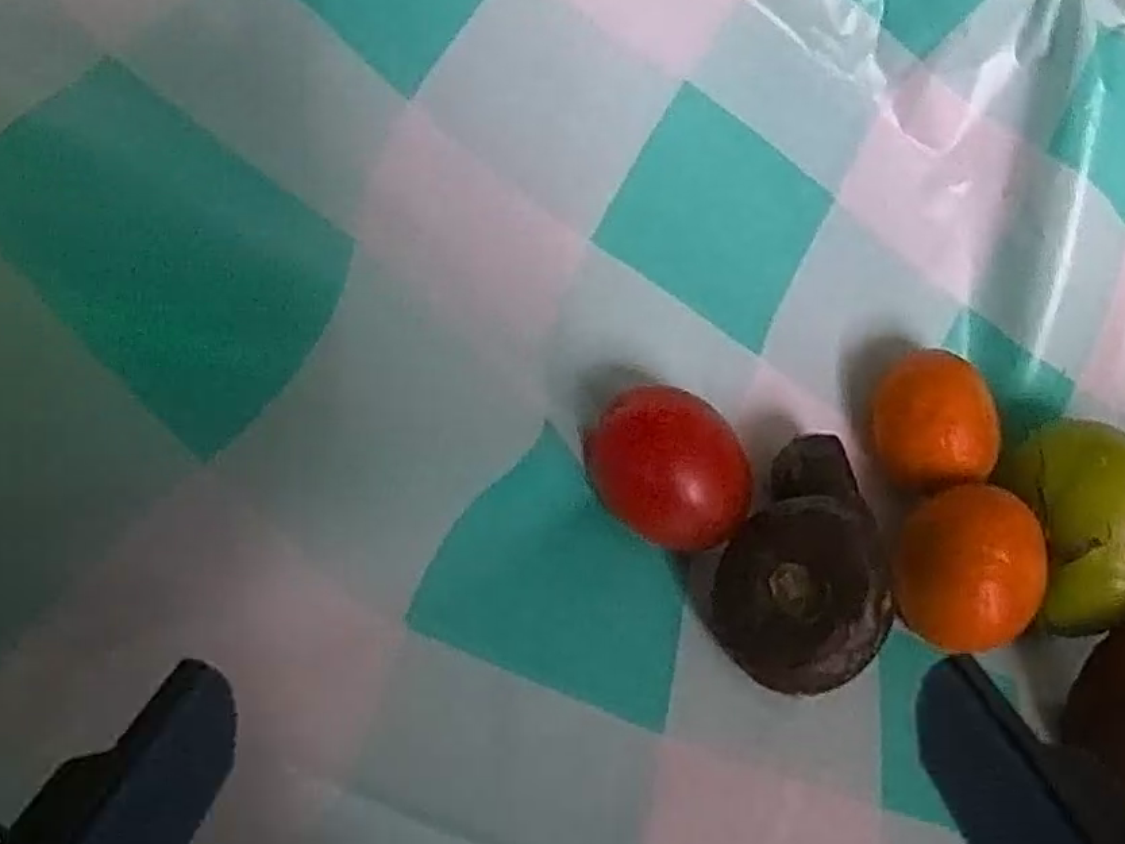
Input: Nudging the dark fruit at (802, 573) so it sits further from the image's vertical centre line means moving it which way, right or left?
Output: Right.
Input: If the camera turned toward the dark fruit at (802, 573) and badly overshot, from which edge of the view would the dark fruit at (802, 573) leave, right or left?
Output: Left.
